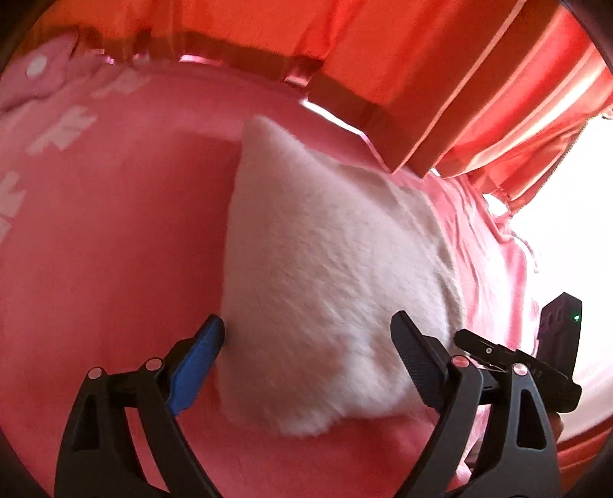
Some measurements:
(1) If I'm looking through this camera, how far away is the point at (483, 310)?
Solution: 341 millimeters
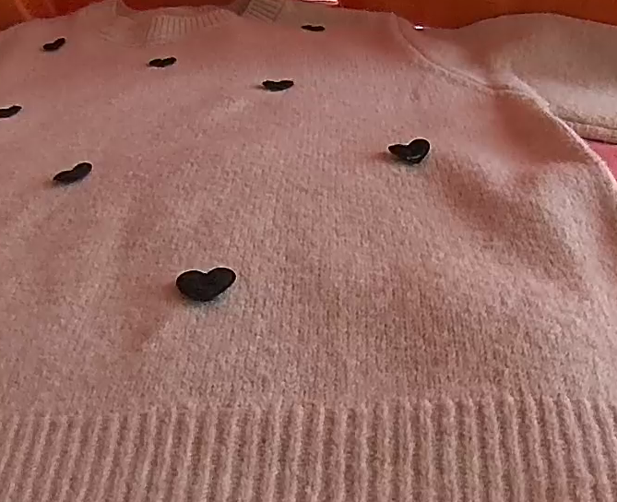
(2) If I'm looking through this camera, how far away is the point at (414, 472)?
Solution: 116 millimeters
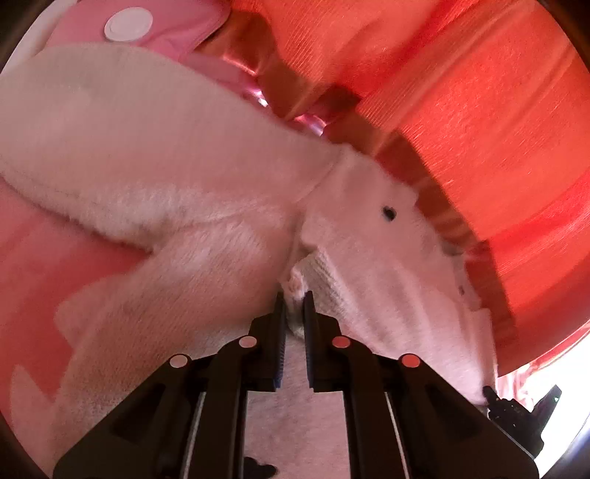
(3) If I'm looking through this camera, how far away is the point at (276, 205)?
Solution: 151 millimeters
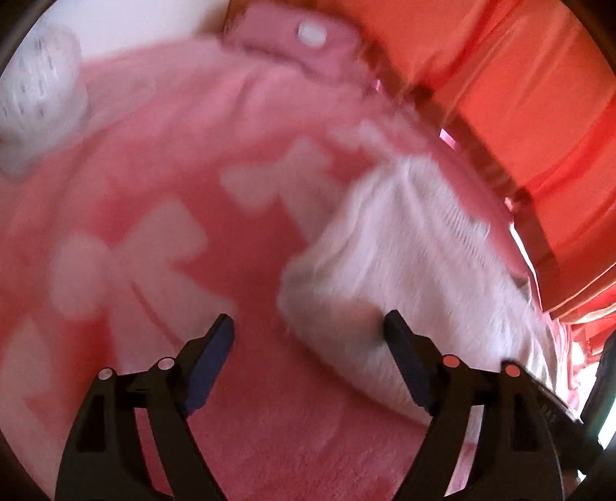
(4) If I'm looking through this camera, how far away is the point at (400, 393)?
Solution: 128 millimeters
